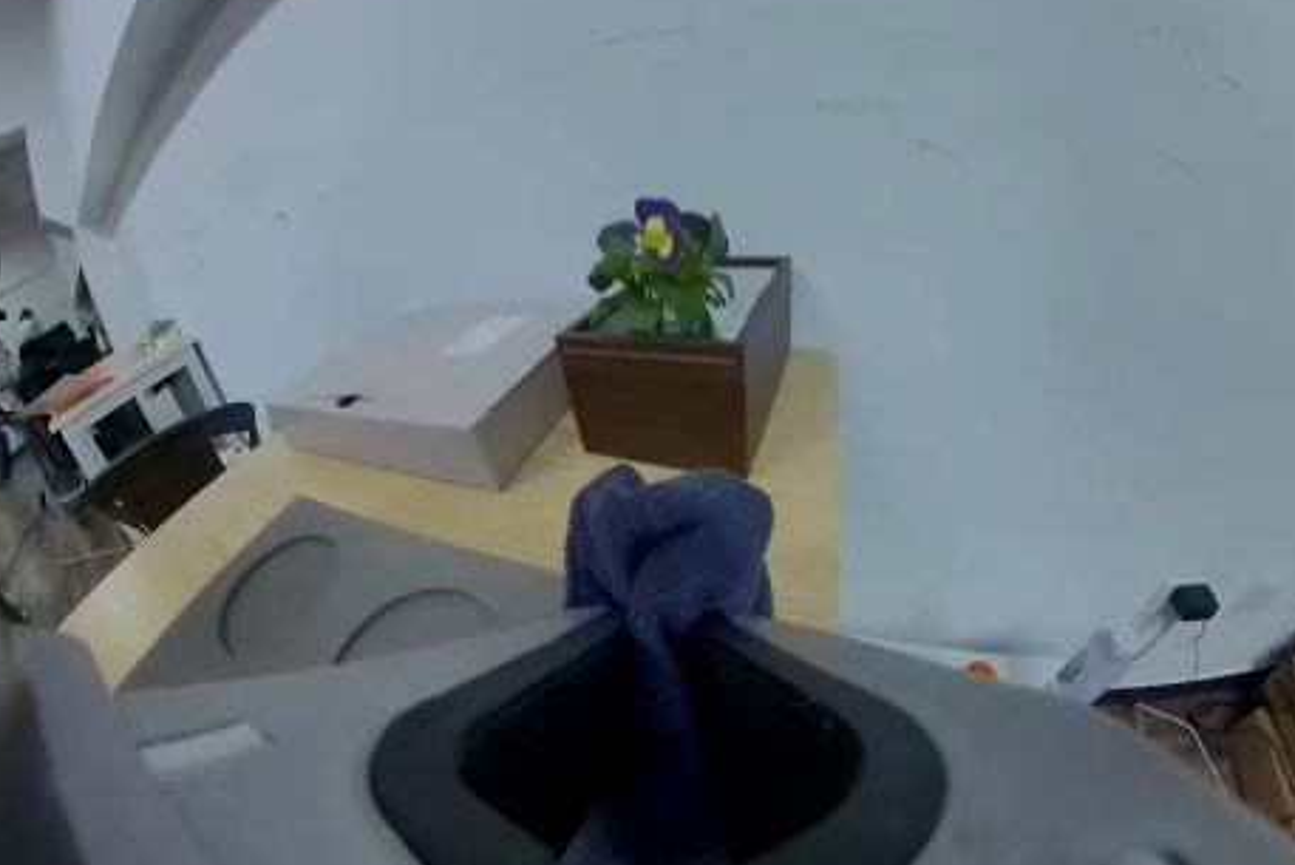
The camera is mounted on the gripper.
For a two-finger grasp, how wide is the flowering plant near (664, 256)? Tell me briefly.
Maybe 8.4 cm.
Between the flowering plant near (664, 256) and the smooth grey box near (449, 392), which is further from where the shot was taken? Answer in a sentence.
My answer is the smooth grey box.
camera to the cloth near (670, 554) distance pls
Tell me briefly.
10.1 cm, roughly.
